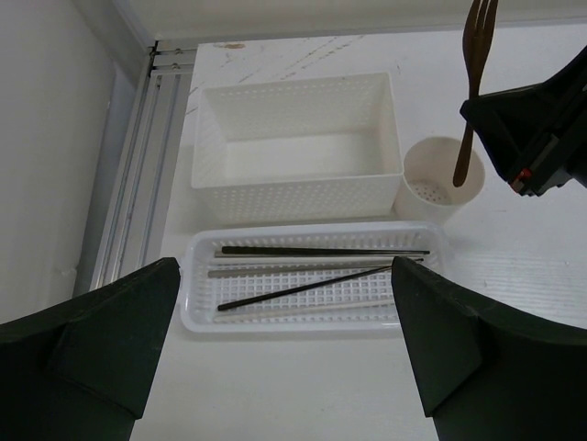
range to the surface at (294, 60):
508 millimetres
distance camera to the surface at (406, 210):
368 millimetres
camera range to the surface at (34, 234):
420 millimetres
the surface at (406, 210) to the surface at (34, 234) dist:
427 millimetres
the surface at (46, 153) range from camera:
445 millimetres
